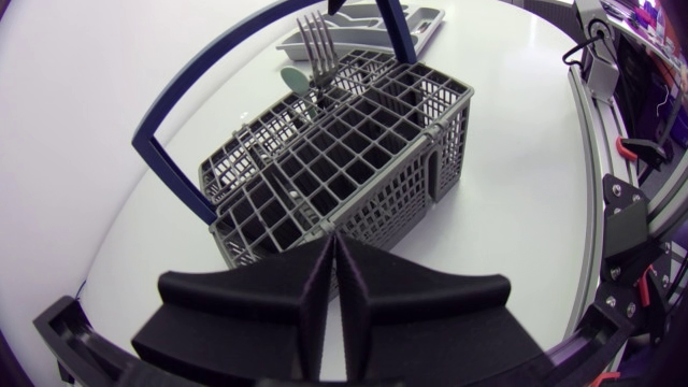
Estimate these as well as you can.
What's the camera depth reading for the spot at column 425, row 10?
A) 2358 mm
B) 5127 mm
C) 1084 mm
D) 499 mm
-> D
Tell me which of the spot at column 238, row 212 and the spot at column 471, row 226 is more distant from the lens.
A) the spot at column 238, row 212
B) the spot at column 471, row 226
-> B
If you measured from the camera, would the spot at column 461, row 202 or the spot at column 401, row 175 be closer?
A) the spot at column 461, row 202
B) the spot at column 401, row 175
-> B
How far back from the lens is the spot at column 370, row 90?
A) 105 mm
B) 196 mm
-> B
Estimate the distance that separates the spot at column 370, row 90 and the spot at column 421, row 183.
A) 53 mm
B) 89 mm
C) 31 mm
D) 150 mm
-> B
